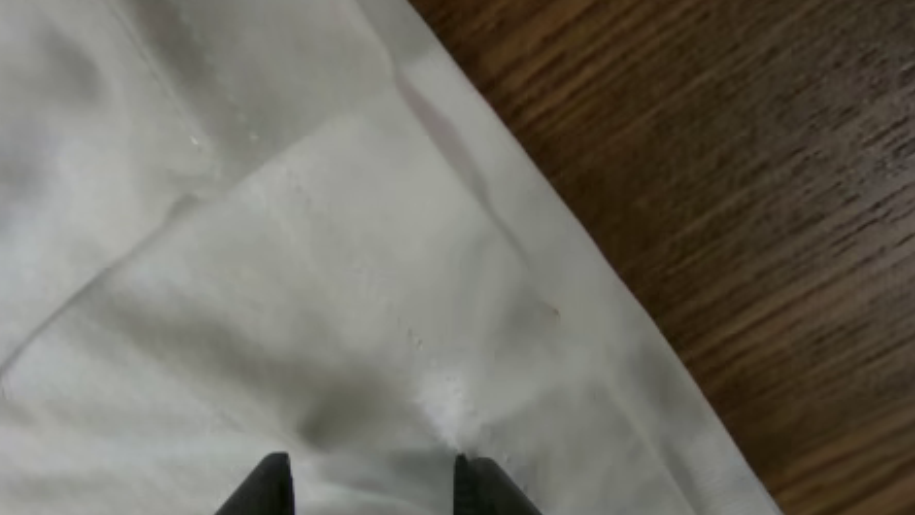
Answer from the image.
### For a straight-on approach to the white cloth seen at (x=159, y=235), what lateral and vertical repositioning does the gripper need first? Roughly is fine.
33 millimetres to the left and 32 millimetres up

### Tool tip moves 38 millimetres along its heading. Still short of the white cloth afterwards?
No

